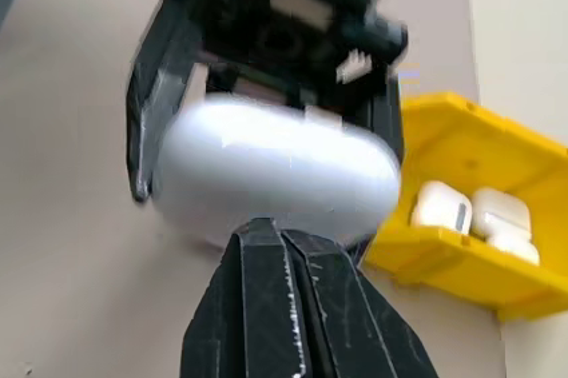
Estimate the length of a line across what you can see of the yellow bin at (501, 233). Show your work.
Real size ≈ 12.3 cm
Endpoints: (477, 301), (537, 134)
Size in pixels = √((537 − 477)² + (301 − 134)²) = 177 px
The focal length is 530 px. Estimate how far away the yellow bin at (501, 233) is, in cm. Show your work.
Depth = focal length × real size / size in pixels = 530 × 12.3 / 177 = 36.8 cm
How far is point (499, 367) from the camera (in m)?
0.371
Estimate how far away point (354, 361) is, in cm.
6.0
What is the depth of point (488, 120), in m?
0.346
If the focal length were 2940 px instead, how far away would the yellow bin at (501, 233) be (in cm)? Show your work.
Depth = focal length × real size / size in pixels = 2940 × 12.3 / 177 = 204.3 cm
